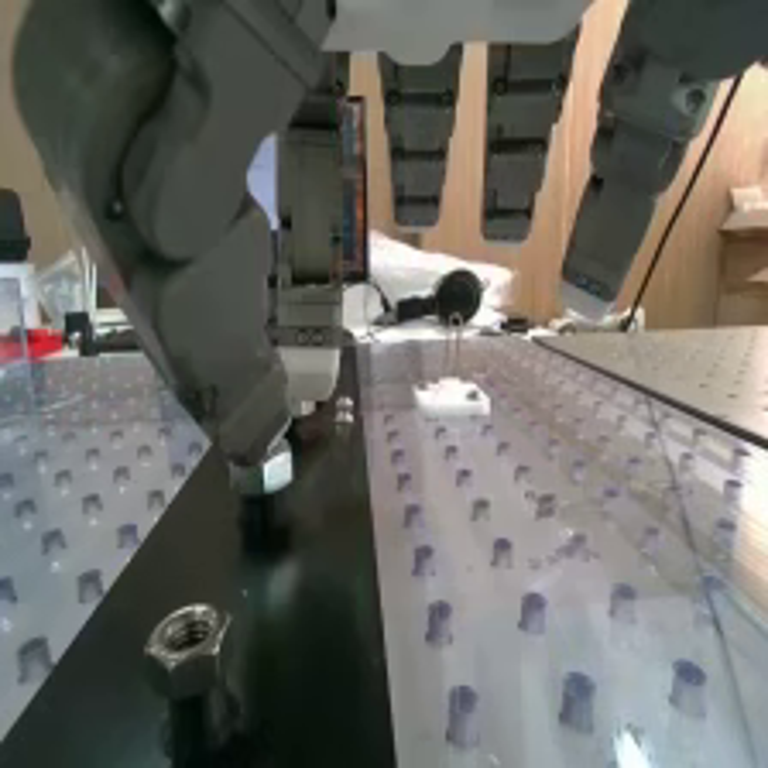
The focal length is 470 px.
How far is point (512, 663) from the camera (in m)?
0.105
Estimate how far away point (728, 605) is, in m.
0.118
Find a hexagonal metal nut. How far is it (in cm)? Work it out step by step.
Position in the image: (186, 653)
Edge pixels: (145, 651), (228, 651)
Span in the image = 228 - 145 = 83 px
True span ≈ 1.3 cm
Distance from the camera = focal length * true span / span in the image = 470 * 1.3 / 83 = 7.4 cm
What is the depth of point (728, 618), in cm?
11.4
